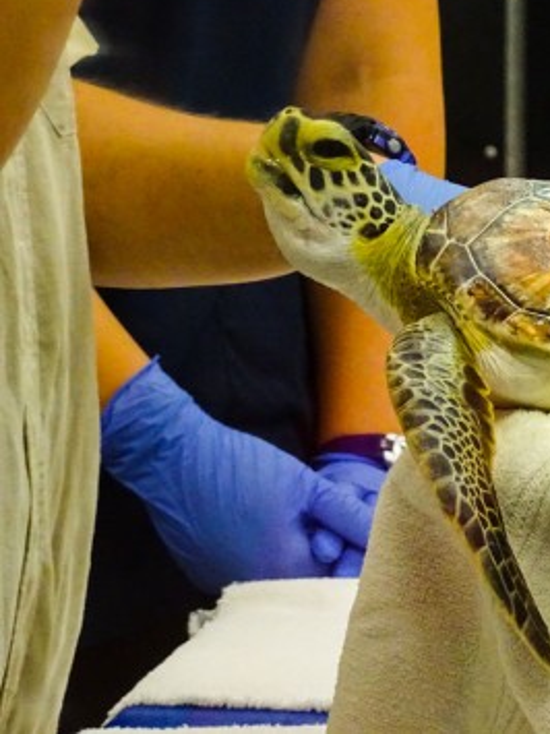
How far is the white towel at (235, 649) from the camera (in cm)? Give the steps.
Opposite edges: (103, 726), (356, 580)
True span ≈ 13.5 cm
Span in pixels = sqrt((356 - 103)^2 + (726 - 580)^2) = 292 px
Focal length ≈ 7850 px
Depth = focal length * true span / span in pixels = 7850 * 13.5 / 292 = 362.9 cm
